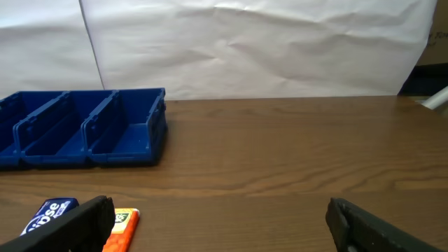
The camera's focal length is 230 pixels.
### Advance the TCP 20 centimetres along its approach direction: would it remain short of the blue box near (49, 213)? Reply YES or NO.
NO.

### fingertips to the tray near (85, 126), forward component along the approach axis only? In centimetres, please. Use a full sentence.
The along-axis distance from the fingertips to the tray near (85, 126) works out to 22 centimetres.

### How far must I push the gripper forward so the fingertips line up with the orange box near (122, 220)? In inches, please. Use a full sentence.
Along where the gripper points, the separation between its tips and the orange box near (122, 220) is 4 inches.

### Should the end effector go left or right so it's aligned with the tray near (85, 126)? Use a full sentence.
For alignment with the tray near (85, 126), the direction of travel is left.

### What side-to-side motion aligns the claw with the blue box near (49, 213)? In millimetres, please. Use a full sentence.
The side-to-side move that centers the gripper on the blue box near (49, 213) is 197 millimetres to the left.

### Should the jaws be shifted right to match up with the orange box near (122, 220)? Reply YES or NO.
NO.

